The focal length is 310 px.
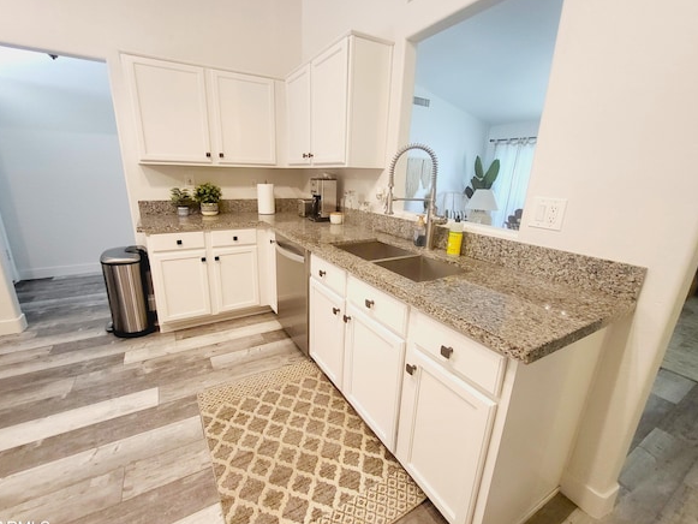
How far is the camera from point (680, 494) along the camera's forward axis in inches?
54.3

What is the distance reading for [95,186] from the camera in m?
3.59

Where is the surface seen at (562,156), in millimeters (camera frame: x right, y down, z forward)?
(836, -412, 1266)

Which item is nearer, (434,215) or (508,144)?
(434,215)

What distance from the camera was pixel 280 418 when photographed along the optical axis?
1.69m

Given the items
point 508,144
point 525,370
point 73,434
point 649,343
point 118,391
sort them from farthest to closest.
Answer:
point 508,144 > point 118,391 > point 73,434 > point 649,343 > point 525,370

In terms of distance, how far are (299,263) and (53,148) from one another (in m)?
3.43

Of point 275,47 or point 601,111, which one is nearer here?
point 601,111

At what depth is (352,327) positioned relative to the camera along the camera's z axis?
159 centimetres

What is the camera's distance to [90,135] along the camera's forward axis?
3.46m

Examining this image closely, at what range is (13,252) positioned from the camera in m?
3.38

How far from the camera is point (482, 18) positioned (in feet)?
9.22

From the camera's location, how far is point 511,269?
1.48m

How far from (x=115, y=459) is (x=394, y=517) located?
1.29 m

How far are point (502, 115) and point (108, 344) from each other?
21.1 ft

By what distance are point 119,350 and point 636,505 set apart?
3.05 m

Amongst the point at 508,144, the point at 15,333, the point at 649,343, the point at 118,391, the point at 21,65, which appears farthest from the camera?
the point at 508,144

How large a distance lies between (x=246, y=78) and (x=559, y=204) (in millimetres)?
2493

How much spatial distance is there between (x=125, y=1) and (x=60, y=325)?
262cm

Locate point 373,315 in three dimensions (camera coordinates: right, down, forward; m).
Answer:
(0.11, 0.24, 1.42)

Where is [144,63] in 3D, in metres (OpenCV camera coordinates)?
(-1.48, -1.43, 2.22)

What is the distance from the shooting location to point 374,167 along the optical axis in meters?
2.24
